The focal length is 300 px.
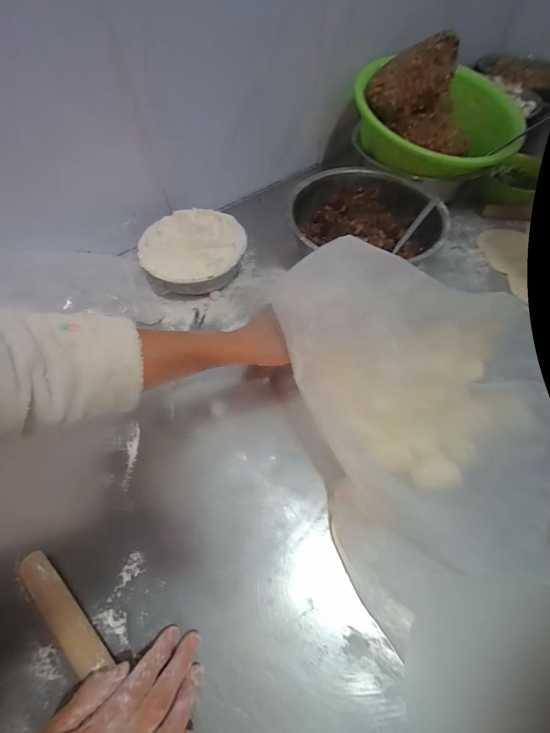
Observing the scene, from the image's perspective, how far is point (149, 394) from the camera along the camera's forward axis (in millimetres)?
427

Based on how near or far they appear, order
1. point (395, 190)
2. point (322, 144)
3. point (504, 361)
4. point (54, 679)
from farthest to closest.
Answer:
point (322, 144)
point (395, 190)
point (504, 361)
point (54, 679)

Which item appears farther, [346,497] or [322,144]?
[322,144]

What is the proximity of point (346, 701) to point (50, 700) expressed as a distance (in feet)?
0.908

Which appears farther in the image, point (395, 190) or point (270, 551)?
point (395, 190)

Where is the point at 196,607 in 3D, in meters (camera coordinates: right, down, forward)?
(-0.083, 0.254, 0.314)

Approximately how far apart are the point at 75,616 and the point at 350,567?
0.284 m

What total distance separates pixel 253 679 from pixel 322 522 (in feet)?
0.505

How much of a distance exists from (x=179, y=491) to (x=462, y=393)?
1.248 feet

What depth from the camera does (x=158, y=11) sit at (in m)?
0.245

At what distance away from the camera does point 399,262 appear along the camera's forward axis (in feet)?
1.277

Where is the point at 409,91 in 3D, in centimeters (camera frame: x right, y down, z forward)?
(25.1, -51.4, 55.5)

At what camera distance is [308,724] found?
0.274 meters

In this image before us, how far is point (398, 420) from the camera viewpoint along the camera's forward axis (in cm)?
36.4

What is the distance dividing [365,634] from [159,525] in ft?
0.819

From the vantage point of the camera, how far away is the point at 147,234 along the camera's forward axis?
0.495 m

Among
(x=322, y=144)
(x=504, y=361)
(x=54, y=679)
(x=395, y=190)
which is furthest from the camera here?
(x=322, y=144)

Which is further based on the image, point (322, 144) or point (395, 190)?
point (322, 144)

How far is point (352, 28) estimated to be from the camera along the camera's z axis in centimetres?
67.4

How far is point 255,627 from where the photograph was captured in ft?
1.008

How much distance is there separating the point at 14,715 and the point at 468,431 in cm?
54.1

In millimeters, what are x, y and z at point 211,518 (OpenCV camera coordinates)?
(-78, 185, 363)

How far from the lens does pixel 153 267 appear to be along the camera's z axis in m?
0.467
